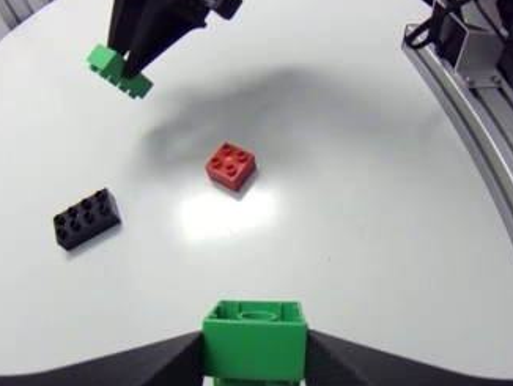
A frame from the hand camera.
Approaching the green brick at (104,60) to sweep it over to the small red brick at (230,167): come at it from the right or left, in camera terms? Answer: left
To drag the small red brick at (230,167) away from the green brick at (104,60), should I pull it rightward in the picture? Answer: yes
